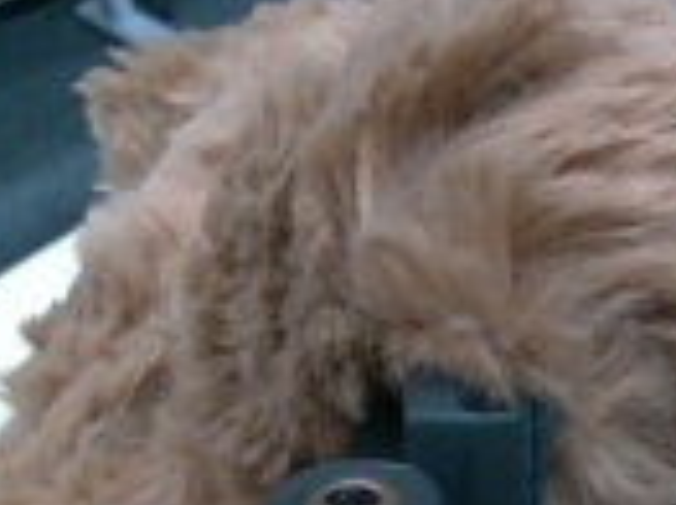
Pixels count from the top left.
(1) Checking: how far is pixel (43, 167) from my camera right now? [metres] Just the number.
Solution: 1.918
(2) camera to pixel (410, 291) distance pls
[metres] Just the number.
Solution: 0.086
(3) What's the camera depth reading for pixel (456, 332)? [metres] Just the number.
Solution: 0.084
